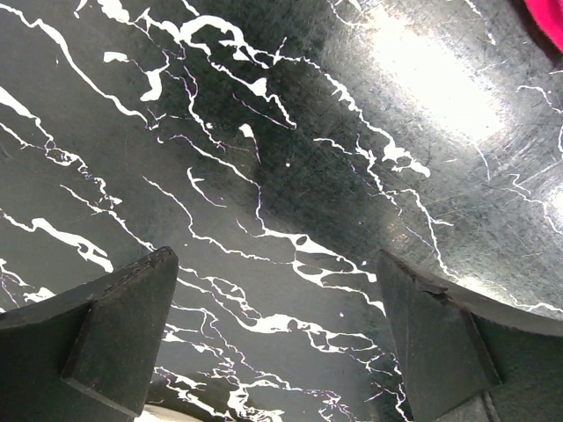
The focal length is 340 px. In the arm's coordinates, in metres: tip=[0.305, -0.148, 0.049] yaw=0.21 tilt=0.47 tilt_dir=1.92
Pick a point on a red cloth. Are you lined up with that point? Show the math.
Red cloth: at (548, 15)
Going straight down, the gripper lands at: (284, 221)
Offset right in the image ≈ 0.101 m
Offset up in the image ≈ 0.096 m
Image right, in the arm's axes = (cos(yaw), sin(yaw)) = (cos(0.21), sin(0.21)) = (0.978, 0.208)
Image up, in the arm's axes = (-sin(yaw), cos(yaw)) = (-0.208, 0.978)
Move = offset right × image right + offset up × image up = 0.101 × (0.978, 0.208) + 0.096 × (-0.208, 0.978) = (0.079, 0.115) m
Target = tip + move = (0.305, -0.148) + (0.079, 0.115) = (0.384, -0.033) m
Distance to move = √(0.079² + 0.115²) = 0.140 m
Lined up (within 0.02 m)? 0.140 ≥ 0.02, so no
